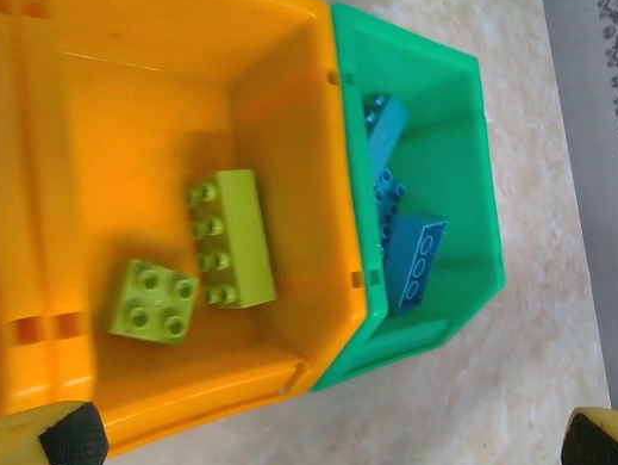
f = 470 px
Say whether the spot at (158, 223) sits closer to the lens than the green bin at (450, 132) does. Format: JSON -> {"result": true}
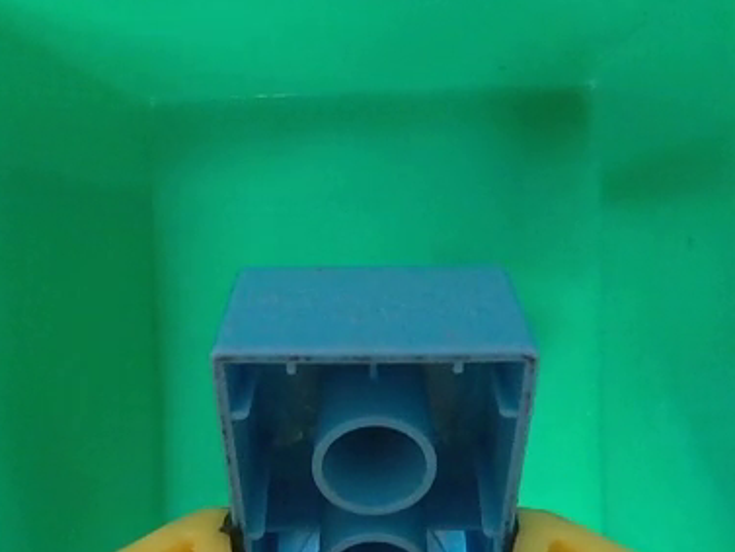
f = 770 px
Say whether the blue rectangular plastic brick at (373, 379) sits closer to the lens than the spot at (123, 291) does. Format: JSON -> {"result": true}
